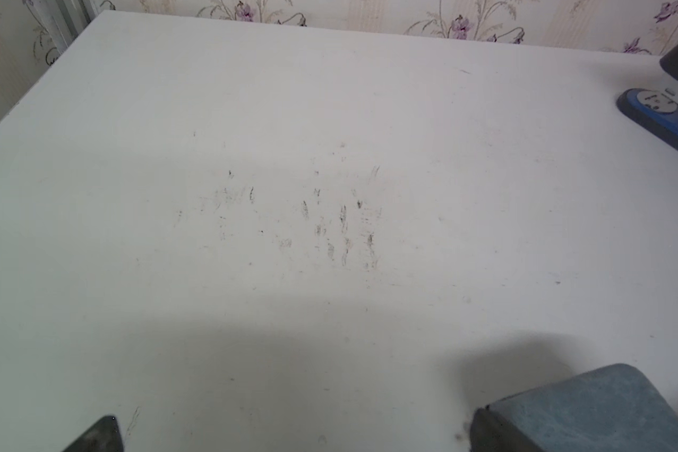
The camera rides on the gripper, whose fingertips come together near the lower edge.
- fingertip-to-blue-grey case at pixel column 614, row 437 distance: 12.5 cm.
